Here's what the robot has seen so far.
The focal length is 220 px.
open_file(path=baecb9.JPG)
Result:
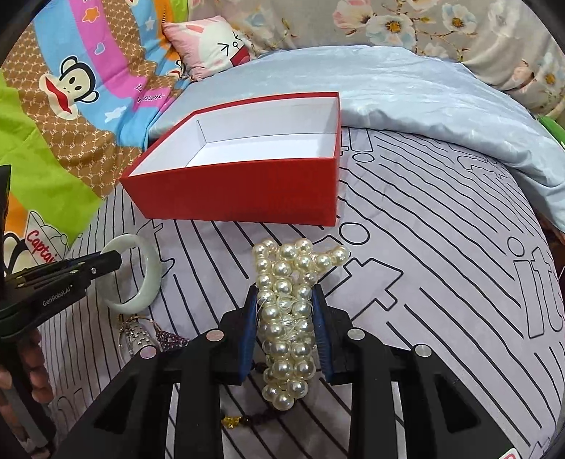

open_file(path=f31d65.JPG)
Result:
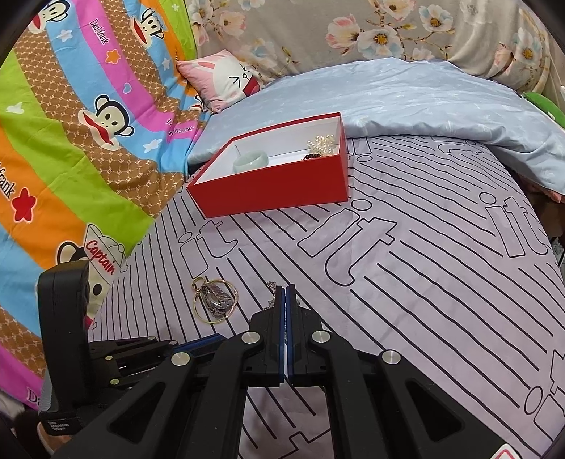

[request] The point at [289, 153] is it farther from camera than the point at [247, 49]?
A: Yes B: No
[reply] B
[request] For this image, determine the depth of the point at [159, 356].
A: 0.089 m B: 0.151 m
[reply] B
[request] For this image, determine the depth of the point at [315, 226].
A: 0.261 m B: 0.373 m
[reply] A
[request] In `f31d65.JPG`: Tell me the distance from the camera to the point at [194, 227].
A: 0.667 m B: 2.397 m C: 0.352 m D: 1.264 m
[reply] C
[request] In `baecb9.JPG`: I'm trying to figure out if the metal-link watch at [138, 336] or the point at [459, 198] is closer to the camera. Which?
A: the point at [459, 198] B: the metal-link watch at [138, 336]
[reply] B
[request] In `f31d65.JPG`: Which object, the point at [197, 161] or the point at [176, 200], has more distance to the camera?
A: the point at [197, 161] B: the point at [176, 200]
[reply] A
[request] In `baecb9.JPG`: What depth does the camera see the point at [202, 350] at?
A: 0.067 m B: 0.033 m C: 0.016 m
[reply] A
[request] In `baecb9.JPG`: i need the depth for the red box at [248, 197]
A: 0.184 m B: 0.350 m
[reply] A
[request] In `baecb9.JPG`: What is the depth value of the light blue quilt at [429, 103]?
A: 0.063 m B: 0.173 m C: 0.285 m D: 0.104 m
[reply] C
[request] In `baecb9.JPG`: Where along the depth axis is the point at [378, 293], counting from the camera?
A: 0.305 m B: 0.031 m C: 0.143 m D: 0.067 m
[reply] C
